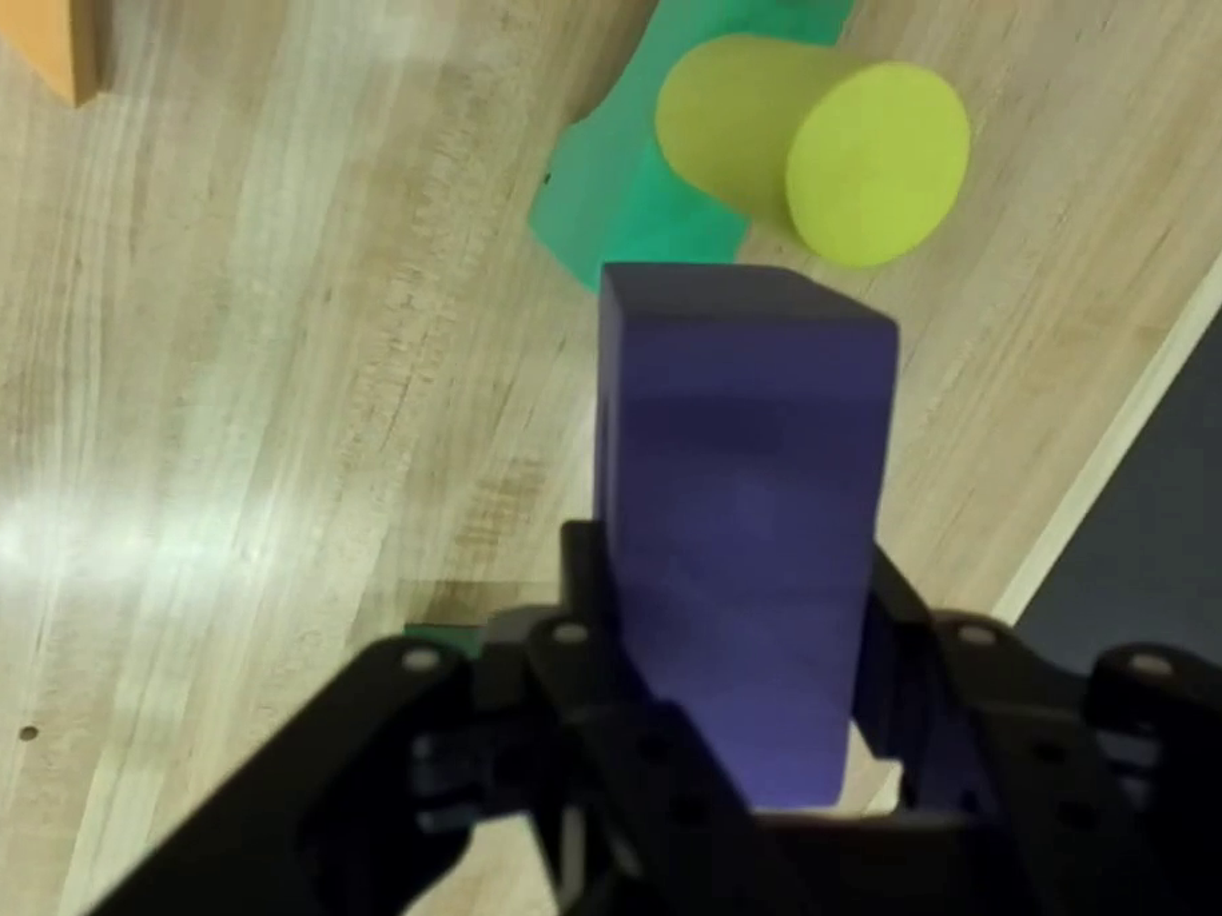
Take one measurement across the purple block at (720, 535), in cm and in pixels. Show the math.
True size ≈ 3.8 cm
Edges: (606, 532), (872, 540)
Size in pixels = √((872 - 606)² + (540 - 532)²) = 266 px
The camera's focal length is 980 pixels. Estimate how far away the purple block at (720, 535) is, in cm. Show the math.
Depth = focal length × true size / size in pixels = 980 × 3.8 / 266 = 14.0 cm
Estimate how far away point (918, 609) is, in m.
0.137
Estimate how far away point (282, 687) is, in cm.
39.9
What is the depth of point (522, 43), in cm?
30.9
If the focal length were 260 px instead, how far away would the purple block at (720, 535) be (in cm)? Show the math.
Depth = focal length × true size / size in pixels = 260 × 3.8 / 266 = 3.7 cm
